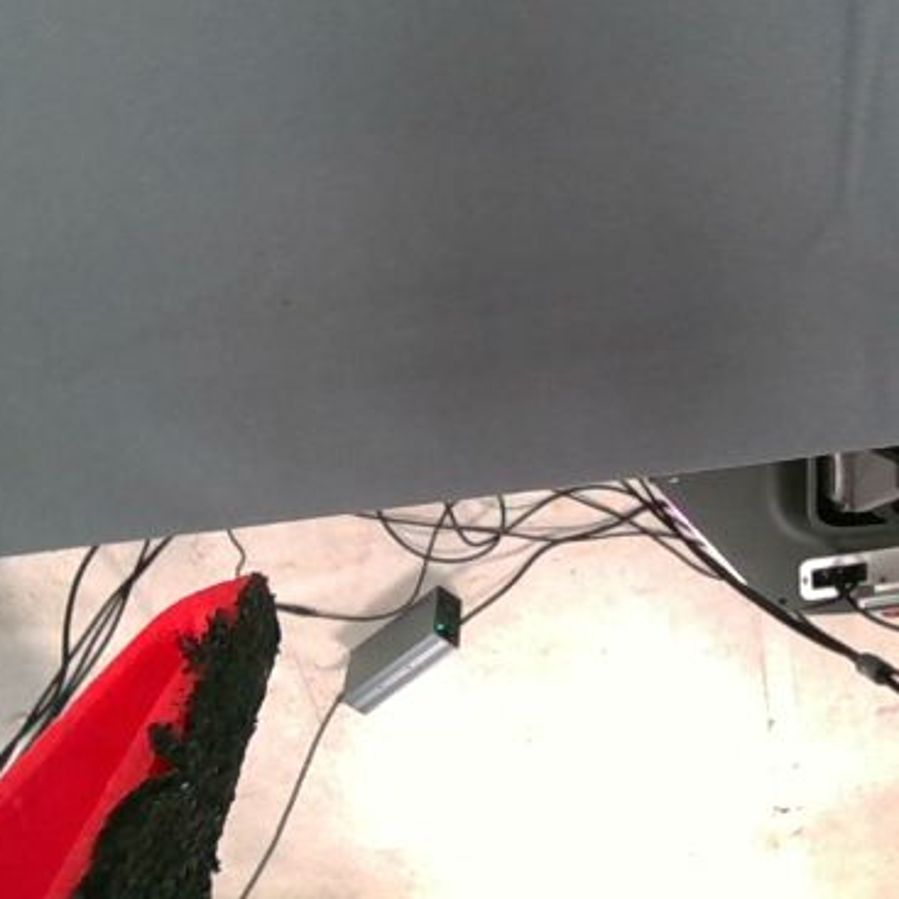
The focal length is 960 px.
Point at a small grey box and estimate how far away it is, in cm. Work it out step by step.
Position in the image: (422, 635)
Opposite edges: (346, 689), (459, 607)
Span in pixels = √((459 − 346)² + (689 − 607)²) = 140 px
Actual span ≈ 21.1 cm
Distance = focal length × actual span / span in pixels = 960 × 21.1 / 140 = 144.7 cm
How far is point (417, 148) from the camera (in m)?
0.20
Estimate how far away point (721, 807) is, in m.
1.83
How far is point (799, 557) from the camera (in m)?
1.01
